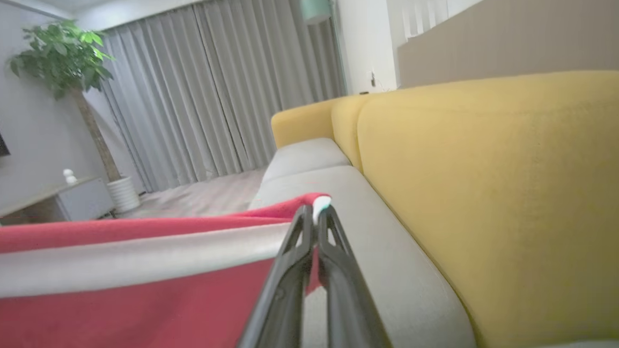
Tell me the distance between the point at [42, 131] and the point at [161, 2]. (in m)
=> 1.9
Depth to the sofa seat seen at [398, 278], please. (in m)
=> 0.5
What is the distance between the point at [328, 87] and the point at [25, 209], measured point to point? (in m)
=> 3.2
depth from camera for the point at [587, 290]
(in m)
=> 0.3
Can you tell how far the point at [211, 103] is from the camera? (in m)
=> 3.5
At what distance from the camera does the point at [161, 2] appear? (in m)
=> 3.1
Between the point at [25, 209] and the point at [328, 87], what's closest to the camera?
=> point at [25, 209]
